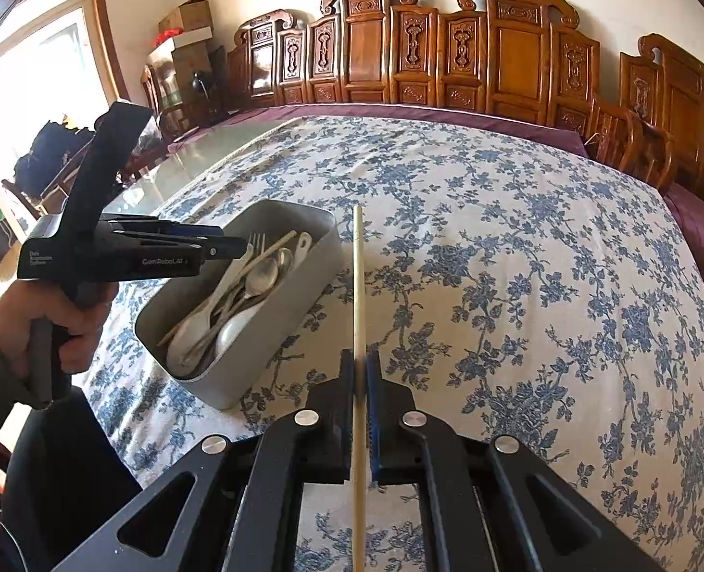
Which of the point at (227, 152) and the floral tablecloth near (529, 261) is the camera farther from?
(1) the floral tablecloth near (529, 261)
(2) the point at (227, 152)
(2)
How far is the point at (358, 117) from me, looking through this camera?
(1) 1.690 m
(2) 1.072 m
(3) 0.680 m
(3)
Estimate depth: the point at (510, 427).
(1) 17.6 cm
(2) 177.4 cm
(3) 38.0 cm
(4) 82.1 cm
(1)
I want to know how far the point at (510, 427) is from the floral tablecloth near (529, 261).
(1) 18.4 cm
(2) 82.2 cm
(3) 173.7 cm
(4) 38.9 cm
(1)
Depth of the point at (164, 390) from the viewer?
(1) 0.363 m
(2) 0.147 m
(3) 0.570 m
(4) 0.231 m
(4)
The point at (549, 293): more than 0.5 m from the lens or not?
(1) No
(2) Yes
(1)
